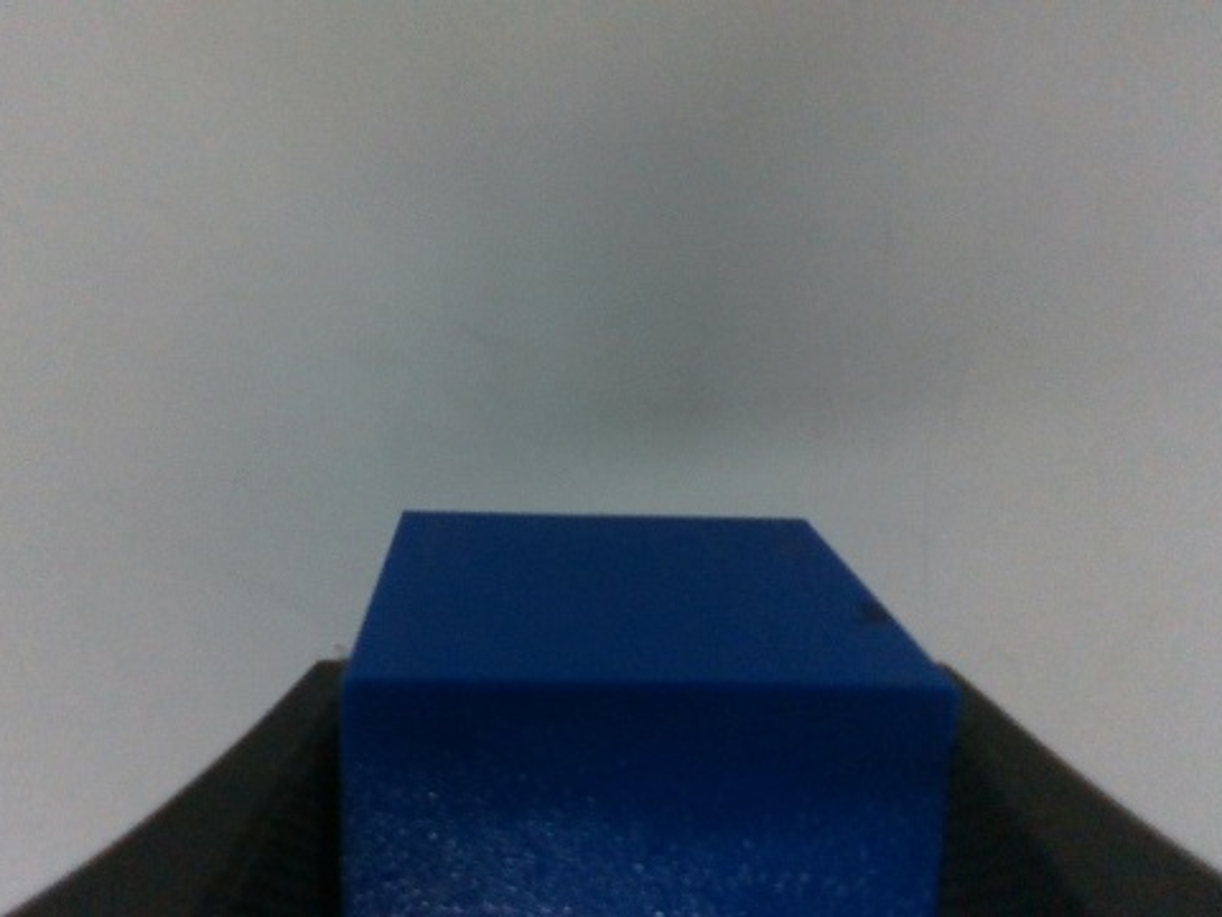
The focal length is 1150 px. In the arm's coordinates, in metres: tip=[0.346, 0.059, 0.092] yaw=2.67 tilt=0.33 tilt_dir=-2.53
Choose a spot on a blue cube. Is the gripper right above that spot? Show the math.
Blue cube: at (637, 689)
Spot straight below the gripper: (609, 775)
Gap right in the picture ≈ 0.001 m
Gap up in the picture ≈ 0.012 m
Picture right, in the arm's axes = (cos(yaw), sin(yaw)) = (cos(2.67), sin(2.67)) = (-0.891, 0.454)
Picture up, in the arm's axes = (-sin(yaw), cos(yaw)) = (-0.454, -0.891)
Move = gap right · picture right + gap up · picture up = 0.001 · (-0.891, 0.454) + 0.012 · (-0.454, -0.891) = (-0.006, -0.010) m
New position = tip + move = (0.346, 0.059) + (-0.006, -0.010) = (0.340, 0.049) m
Distance to move = √((-0.006)² + (-0.010)²) = 0.012 m
Lined up (within 0.02 m)? 0.012 < 0.02, so yes
